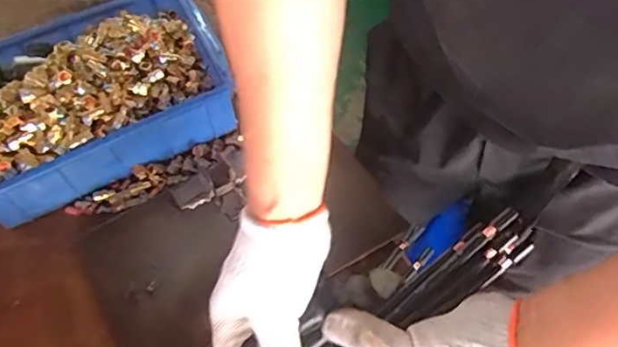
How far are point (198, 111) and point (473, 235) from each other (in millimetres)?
317

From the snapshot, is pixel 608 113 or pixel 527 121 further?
pixel 527 121

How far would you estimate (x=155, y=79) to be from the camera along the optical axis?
1.991 ft

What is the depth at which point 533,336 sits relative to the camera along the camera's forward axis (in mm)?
358

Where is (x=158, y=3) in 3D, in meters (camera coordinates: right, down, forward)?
(-0.184, -0.208, 0.669)

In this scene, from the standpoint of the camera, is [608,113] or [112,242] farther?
[112,242]

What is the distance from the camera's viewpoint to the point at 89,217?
0.602 meters

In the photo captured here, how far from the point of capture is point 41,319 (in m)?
0.554

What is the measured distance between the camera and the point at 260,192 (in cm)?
39.3

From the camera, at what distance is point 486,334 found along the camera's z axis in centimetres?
37.3

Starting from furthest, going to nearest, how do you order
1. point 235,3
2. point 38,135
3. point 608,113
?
point 38,135 → point 235,3 → point 608,113

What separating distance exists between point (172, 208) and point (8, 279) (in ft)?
0.603

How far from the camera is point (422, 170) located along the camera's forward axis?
2.120 feet

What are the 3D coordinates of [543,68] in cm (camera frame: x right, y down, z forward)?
(13.8, -6.2, 33.1)

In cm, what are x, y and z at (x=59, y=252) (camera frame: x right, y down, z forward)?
(-26.4, 8.3, 58.6)

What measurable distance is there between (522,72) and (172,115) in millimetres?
358

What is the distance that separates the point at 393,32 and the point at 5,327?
0.489 m

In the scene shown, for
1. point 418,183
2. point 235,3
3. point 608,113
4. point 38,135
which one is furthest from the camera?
point 418,183

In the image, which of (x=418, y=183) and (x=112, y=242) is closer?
(x=112, y=242)

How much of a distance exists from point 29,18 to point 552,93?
728 millimetres

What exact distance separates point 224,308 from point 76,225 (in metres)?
0.270

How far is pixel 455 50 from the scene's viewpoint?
0.397m

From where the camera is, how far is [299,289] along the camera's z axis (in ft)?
1.333
